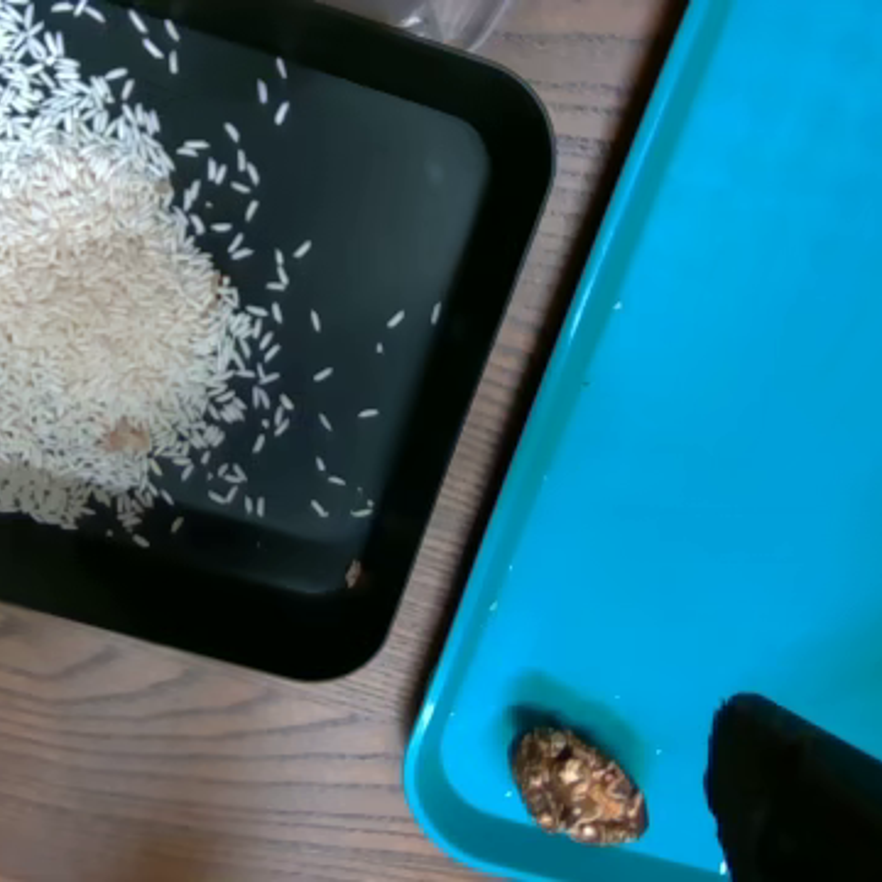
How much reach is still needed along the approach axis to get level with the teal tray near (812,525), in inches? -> Approx. 6.5 in.
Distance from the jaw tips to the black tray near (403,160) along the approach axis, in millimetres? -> Estimated 181 mm.
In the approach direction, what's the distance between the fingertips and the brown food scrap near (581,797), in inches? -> That'd be 4.9 in.
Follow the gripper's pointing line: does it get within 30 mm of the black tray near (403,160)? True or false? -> false
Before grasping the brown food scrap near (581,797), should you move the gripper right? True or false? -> true
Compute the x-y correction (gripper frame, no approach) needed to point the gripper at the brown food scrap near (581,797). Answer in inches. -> You'd move 3.2 in right and 6.3 in down.
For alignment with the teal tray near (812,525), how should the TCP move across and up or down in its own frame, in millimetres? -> Shift 162 mm right and 75 mm down.
